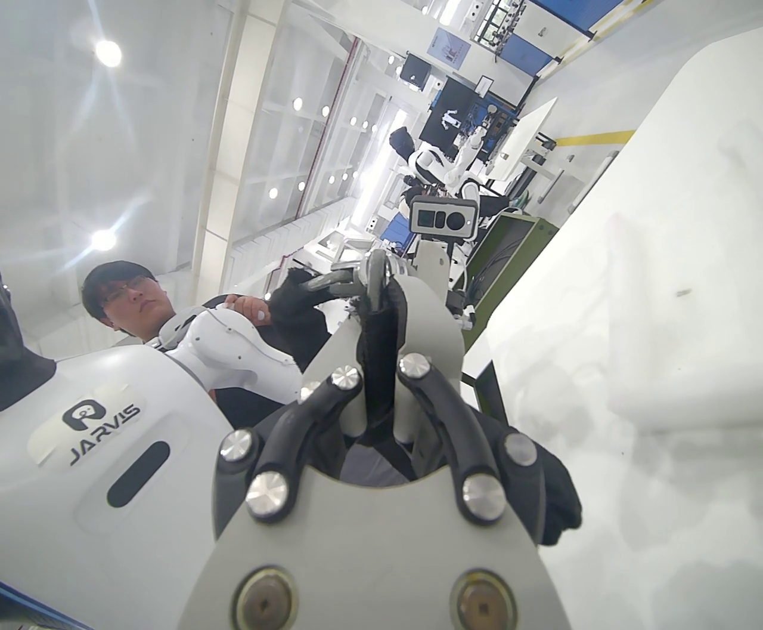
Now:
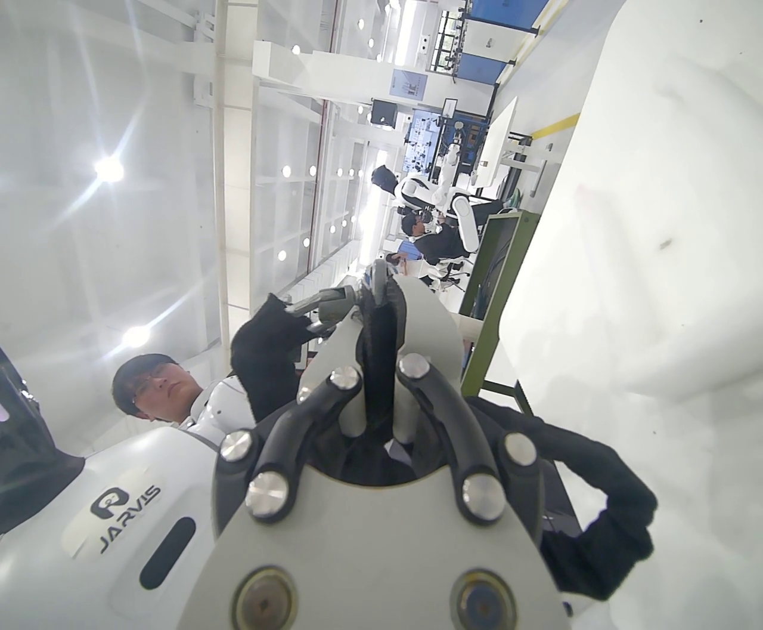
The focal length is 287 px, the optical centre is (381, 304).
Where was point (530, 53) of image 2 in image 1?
[579, 56]
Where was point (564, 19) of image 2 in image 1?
[621, 33]
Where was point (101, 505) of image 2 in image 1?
[75, 415]
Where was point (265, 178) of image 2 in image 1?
[274, 104]
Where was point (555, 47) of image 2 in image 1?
[605, 58]
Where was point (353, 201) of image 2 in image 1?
[360, 156]
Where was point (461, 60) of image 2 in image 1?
[508, 40]
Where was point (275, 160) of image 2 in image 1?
[289, 89]
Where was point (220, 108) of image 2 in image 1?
[242, 14]
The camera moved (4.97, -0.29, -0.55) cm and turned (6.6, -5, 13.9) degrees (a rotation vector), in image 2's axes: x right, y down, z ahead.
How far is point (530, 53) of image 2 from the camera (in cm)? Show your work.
Same point in image 1: (579, 56)
Lens distortion: too large to triangulate
Depth ~ 377.6 cm
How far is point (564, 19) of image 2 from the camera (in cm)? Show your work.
Same point in image 1: (621, 33)
Lens distortion: too large to triangulate
Depth ~ 271.3 cm
